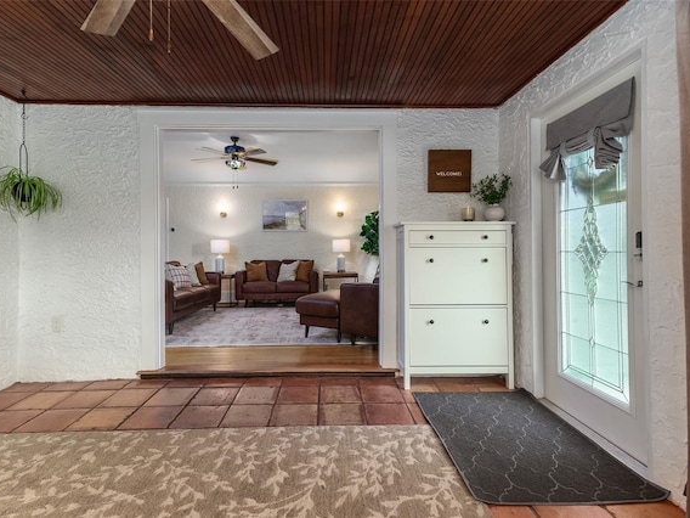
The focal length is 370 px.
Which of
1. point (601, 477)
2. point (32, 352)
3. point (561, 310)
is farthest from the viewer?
point (32, 352)

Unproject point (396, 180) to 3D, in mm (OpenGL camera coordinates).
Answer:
(431, 647, -3066)

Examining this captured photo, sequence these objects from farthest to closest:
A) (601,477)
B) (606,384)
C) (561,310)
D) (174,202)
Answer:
(174,202) > (561,310) > (606,384) > (601,477)

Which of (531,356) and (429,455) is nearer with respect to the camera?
(429,455)

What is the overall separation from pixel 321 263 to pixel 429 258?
4.80 meters

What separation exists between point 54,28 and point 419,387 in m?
3.10

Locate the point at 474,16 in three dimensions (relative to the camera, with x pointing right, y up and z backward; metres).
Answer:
(0.65, 1.21, -1.85)

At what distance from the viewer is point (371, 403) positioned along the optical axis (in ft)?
8.11

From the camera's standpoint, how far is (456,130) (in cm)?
306

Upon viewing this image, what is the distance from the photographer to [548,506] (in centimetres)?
144

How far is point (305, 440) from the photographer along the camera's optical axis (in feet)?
6.46

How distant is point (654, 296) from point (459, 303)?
1.22m

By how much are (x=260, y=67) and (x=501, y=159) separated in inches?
76.7

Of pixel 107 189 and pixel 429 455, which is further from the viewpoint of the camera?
pixel 107 189

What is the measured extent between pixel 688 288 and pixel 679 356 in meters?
0.42

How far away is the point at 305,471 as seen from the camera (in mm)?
1690

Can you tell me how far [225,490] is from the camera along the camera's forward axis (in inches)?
61.6

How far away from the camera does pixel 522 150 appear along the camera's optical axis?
2630 millimetres

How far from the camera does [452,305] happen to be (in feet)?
8.70

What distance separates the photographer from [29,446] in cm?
197

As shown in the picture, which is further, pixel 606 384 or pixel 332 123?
pixel 332 123

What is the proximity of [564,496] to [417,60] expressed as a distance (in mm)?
2378

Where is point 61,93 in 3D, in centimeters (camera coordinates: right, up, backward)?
(-210, 123, -283)
